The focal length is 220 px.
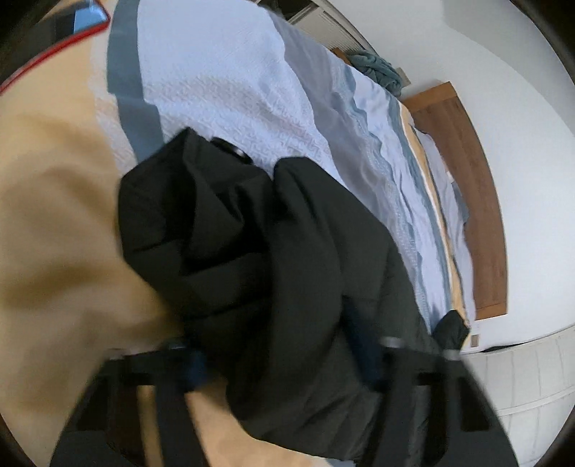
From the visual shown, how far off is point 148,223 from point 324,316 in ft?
0.27

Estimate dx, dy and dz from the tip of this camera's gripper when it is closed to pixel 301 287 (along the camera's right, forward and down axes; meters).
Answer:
(0.006, -0.049, -0.017)

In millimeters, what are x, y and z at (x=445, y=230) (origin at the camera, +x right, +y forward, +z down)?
(900, 996, -52)

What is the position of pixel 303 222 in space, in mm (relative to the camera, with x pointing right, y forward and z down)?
(8, 90, -7)

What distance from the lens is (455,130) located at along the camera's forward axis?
0.99m

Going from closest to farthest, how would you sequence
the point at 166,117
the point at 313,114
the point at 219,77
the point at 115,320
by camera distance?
the point at 115,320, the point at 166,117, the point at 219,77, the point at 313,114

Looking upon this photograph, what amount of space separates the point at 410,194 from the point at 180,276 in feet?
1.77

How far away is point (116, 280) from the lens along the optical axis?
2.81 inches

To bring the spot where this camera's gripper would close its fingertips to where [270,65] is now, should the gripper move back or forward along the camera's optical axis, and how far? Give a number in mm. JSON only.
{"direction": "forward", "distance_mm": 33}

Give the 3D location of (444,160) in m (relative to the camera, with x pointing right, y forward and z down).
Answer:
(1.058, 1.112, -0.531)

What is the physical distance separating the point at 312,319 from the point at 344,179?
170 mm

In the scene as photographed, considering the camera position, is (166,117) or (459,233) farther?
(459,233)

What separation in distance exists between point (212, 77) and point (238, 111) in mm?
35

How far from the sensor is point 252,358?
0.08 meters

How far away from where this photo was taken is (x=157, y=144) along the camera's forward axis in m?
0.09

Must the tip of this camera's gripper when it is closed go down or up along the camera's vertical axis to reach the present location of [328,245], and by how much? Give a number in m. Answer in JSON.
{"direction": "up", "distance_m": 0.033}

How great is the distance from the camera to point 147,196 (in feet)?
0.26

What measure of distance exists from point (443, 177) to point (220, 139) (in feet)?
4.33

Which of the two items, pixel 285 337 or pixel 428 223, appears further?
pixel 428 223

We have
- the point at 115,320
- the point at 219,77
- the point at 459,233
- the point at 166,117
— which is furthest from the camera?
the point at 459,233

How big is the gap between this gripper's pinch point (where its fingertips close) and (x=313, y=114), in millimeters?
176

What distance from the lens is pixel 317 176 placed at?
11.4 cm

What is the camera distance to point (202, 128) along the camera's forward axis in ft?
0.37

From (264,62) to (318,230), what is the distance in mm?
180

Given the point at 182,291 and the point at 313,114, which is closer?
the point at 182,291

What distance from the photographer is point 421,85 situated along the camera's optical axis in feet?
3.36

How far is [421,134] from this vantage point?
997 mm
